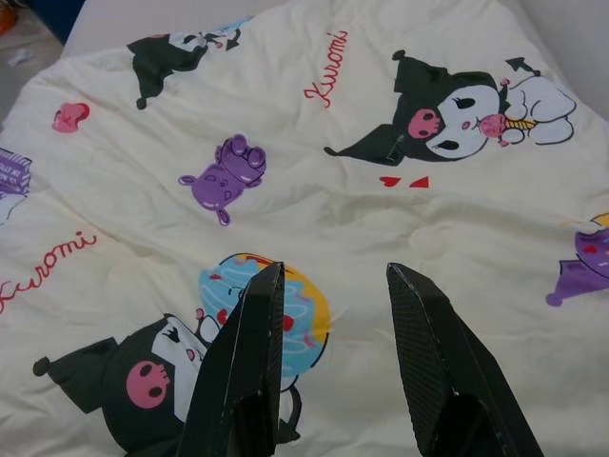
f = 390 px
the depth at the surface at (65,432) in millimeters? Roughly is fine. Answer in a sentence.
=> The distance from the camera to the surface at (65,432) is 346 mm.
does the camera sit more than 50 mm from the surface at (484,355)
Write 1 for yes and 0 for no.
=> 1
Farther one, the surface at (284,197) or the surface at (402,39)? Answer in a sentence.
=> As for the surface at (284,197) and the surface at (402,39), the farther away is the surface at (402,39).
